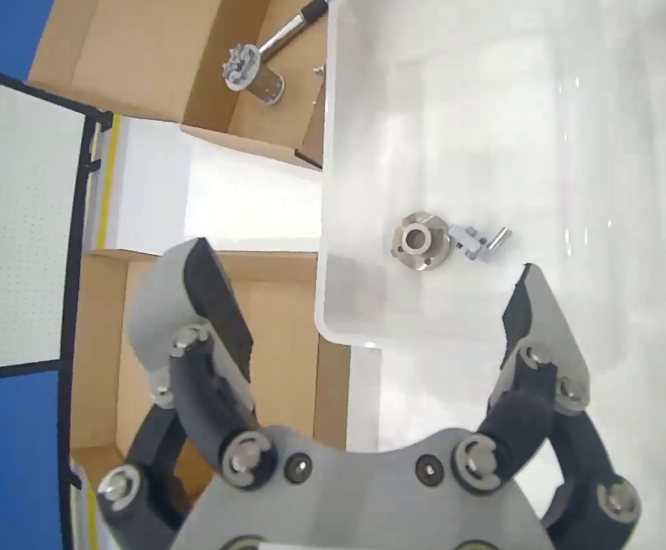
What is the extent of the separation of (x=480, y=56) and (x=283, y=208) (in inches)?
10.19

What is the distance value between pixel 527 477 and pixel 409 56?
409 mm

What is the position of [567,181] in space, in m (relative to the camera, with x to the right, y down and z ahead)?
(0.191, -0.075, 0.237)

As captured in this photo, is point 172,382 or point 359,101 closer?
point 172,382

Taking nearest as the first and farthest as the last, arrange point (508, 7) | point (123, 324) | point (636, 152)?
point (636, 152), point (508, 7), point (123, 324)

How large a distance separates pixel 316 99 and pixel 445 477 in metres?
0.351

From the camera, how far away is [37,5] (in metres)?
1.495

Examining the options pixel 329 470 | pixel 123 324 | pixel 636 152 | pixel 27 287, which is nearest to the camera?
pixel 329 470

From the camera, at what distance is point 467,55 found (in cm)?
27.5

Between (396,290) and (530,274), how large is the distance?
0.670ft

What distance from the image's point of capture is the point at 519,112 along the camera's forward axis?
0.254 m

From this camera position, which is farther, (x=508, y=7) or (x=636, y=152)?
(x=508, y=7)

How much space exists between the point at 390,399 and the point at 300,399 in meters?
0.108

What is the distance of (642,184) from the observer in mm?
211

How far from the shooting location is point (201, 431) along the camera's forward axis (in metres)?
0.072

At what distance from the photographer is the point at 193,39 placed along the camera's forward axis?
0.378m

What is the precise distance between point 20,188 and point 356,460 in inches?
88.40

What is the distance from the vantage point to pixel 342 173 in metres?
0.285

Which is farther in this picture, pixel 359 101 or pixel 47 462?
pixel 47 462

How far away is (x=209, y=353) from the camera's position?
84 mm

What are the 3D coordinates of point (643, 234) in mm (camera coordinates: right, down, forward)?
(234, -29, 212)

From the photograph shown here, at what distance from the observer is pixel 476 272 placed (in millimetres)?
273

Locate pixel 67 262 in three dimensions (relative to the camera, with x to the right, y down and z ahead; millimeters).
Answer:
(-1475, -65, 1752)
